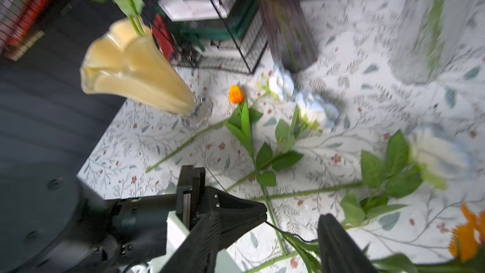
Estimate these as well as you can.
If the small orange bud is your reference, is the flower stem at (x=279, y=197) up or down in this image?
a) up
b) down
b
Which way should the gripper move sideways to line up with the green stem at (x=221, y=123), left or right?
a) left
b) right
a
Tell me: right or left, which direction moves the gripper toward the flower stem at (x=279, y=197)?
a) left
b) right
b
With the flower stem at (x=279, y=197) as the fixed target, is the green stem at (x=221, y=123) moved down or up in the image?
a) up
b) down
b
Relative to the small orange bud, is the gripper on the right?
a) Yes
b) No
a
